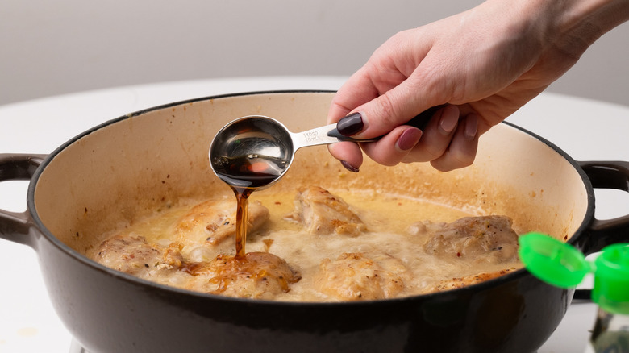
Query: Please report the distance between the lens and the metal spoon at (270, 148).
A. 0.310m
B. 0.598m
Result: B. 0.598m
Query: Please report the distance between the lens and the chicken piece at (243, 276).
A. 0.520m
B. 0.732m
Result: A. 0.520m
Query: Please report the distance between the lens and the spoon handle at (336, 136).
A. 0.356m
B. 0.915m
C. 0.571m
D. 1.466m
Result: C. 0.571m
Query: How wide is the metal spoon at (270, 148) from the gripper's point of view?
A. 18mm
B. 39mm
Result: B. 39mm
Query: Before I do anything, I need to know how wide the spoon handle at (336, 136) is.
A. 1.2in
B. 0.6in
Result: B. 0.6in
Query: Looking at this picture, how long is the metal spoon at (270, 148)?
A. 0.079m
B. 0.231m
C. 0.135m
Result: C. 0.135m
